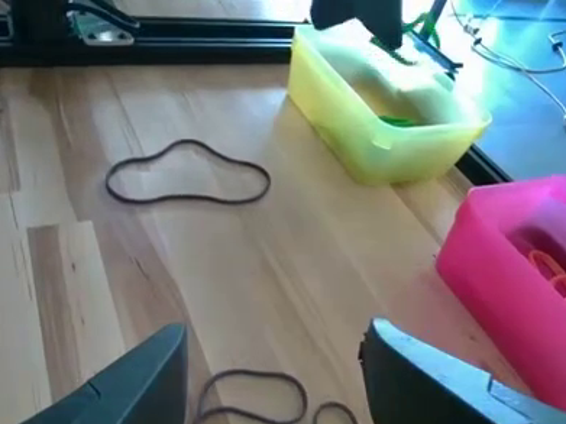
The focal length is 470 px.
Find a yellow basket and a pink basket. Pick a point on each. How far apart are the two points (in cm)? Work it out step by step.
Yellow basket: pixel (348, 107), depth ≈ 41.4 cm
Pink basket: pixel (550, 216), depth ≈ 38.6 cm
Difference across the image ≈ 18.9 cm
Depth difference = 41.4 - 38.6 = 2.8 cm
Total distance = √(difference across the image² + depth difference²) = √(18.9² + 2.8²) = 19.1 cm
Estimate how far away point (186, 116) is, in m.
0.45
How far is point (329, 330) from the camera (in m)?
0.31
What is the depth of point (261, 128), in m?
0.46
